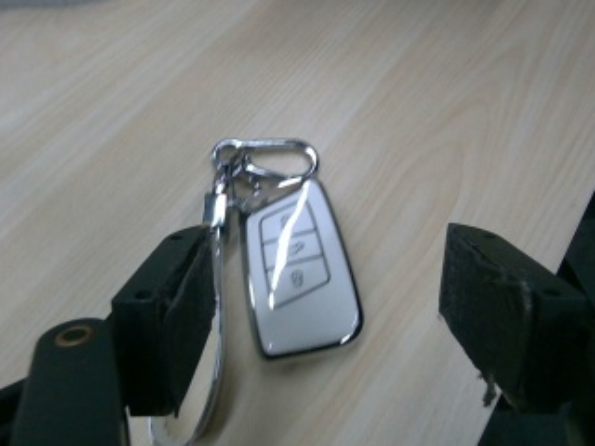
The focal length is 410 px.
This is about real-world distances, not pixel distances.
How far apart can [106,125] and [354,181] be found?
0.114m

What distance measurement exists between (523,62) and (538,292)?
19.0 centimetres

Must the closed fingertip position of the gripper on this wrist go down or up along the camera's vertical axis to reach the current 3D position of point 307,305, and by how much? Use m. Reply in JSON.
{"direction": "down", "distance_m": 0.021}

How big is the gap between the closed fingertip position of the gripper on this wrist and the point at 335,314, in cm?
3.7

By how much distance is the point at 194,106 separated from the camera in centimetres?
18.8

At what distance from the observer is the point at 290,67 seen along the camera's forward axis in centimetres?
20.0

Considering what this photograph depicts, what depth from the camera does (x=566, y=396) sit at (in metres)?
0.070

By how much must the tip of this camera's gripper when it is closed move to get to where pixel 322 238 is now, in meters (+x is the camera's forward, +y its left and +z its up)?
(0.036, 0.000, 0.002)

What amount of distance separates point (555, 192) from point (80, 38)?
9.40 inches

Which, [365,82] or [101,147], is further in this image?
[365,82]

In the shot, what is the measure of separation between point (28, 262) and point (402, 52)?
197mm

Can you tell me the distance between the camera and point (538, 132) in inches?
7.63

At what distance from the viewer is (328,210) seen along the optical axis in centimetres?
15.4

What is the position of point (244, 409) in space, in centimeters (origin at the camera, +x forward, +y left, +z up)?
(14.1, 1.9, -6.6)

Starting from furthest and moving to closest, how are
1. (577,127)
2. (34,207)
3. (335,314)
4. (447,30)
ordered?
1. (447,30)
2. (577,127)
3. (34,207)
4. (335,314)

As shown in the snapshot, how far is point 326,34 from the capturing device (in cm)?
21.0

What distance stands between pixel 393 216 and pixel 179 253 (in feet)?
0.360

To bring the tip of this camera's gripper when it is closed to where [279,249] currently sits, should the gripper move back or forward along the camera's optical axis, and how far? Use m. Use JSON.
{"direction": "forward", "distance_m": 0.034}

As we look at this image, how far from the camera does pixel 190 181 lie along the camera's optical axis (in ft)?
0.568

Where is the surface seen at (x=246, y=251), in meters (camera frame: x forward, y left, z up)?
(0.150, 0.019, -0.011)

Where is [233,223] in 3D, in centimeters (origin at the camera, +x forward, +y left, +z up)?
(16.6, 2.6, 0.0)

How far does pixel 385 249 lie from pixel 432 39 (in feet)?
0.404

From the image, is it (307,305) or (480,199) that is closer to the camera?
(307,305)

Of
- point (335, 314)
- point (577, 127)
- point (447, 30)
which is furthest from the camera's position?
point (447, 30)

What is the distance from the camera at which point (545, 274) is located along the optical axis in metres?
0.073

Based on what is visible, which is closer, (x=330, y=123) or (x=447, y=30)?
(x=330, y=123)

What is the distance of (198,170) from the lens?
0.576ft
